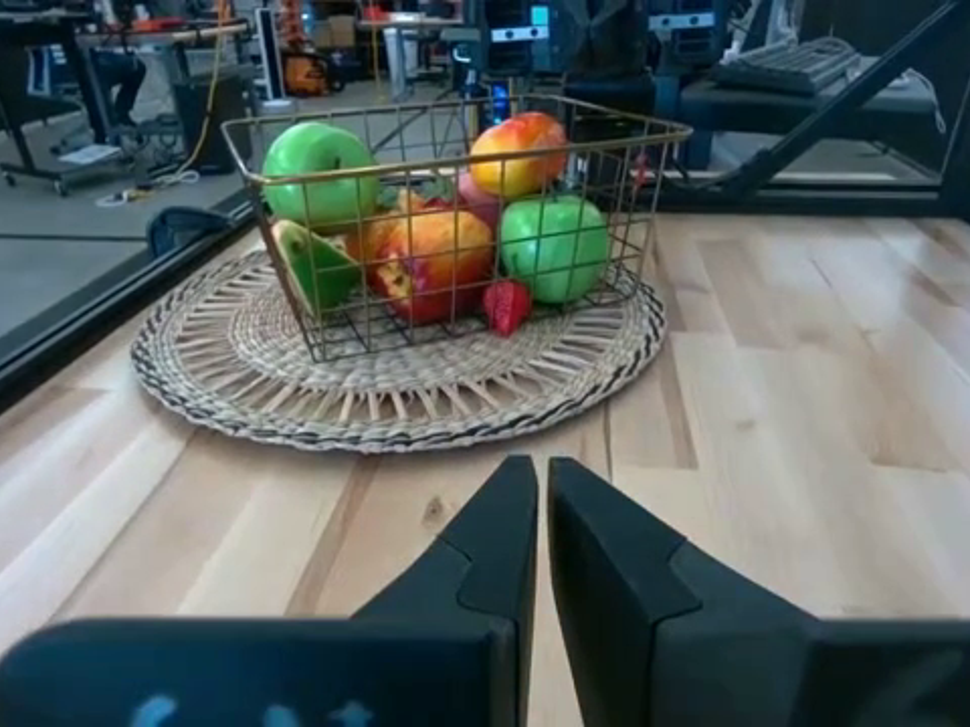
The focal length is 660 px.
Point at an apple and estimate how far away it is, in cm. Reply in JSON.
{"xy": [554, 243], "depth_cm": 36.0}
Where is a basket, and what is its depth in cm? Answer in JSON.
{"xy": [429, 221], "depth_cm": 35.8}
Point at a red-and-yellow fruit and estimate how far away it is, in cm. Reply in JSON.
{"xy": [514, 178], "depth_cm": 36.6}
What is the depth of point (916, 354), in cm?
34.1
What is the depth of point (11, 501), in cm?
27.9
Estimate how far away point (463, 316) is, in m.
0.38
